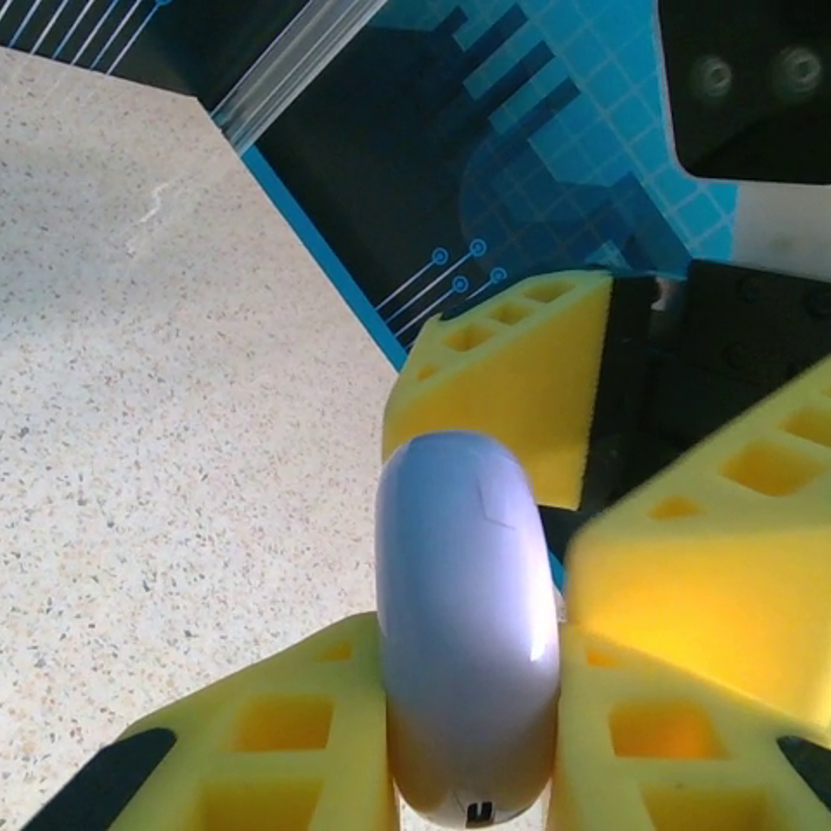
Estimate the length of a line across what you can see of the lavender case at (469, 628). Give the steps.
Actual size ~ 1.9 cm
Edges: (382, 636), (558, 620)
Size in pixels = sqrt((558 - 382)**2 + (636 - 620)**2) = 177 px
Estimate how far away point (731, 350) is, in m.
0.150
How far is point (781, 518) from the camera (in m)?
0.080
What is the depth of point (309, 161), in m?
0.736
